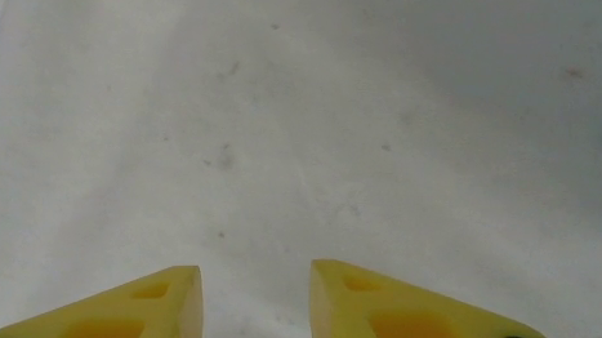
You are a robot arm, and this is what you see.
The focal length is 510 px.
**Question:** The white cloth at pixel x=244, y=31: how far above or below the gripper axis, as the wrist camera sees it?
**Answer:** 27 mm up

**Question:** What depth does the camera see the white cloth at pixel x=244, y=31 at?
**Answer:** About 146 mm

